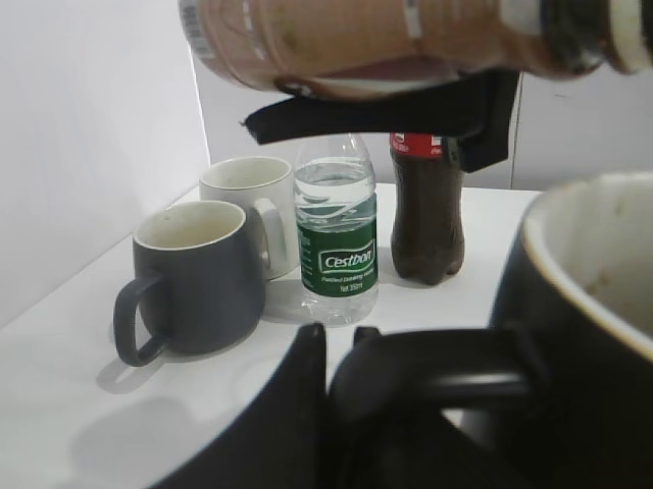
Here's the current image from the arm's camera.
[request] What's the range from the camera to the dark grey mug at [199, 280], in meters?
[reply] I'd estimate 0.327 m.
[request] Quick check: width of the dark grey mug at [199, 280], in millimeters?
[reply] 98 mm or so.
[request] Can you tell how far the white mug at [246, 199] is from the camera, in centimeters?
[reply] It's roughly 40.4 cm from the lens.
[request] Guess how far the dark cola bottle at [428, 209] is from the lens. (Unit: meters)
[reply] Roughly 0.392 m from the viewpoint.
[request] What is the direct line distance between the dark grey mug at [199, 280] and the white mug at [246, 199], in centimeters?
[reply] That's roughly 9.7 cm.
